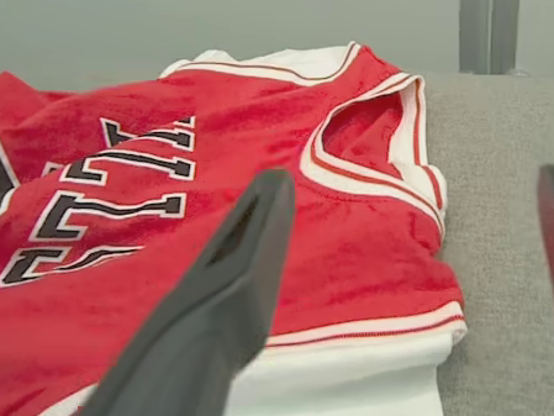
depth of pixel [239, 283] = 84 mm
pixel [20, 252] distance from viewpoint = 314 mm
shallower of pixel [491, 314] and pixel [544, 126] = pixel [491, 314]
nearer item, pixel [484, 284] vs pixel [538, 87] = pixel [484, 284]
